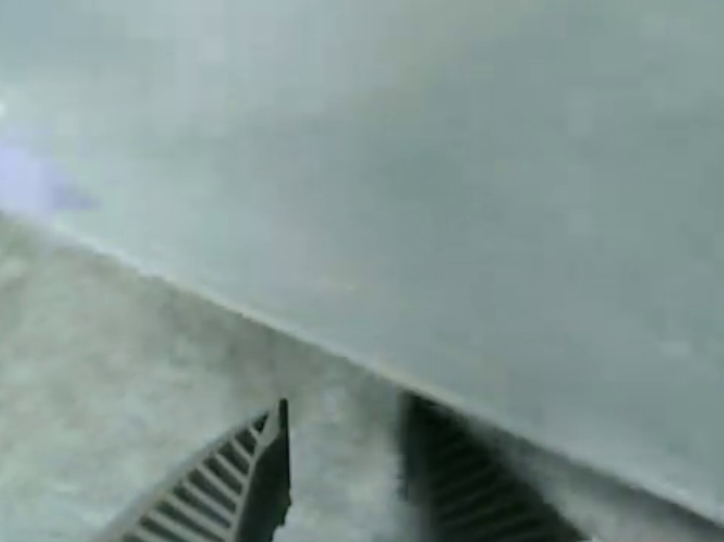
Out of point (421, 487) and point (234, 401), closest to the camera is point (421, 487).
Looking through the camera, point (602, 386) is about 12.1 cm away.
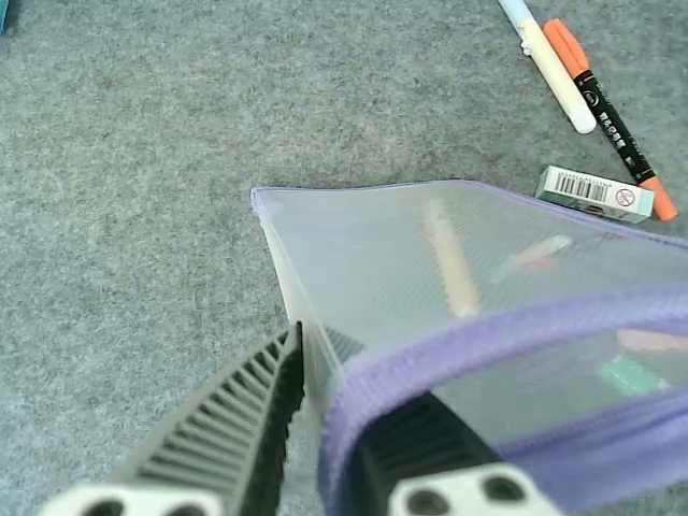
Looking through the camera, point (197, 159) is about 30.4 cm away.
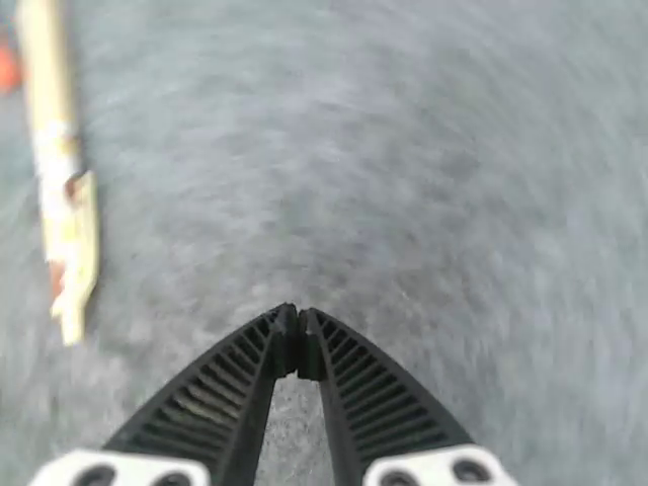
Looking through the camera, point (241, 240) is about 16.4 cm away.
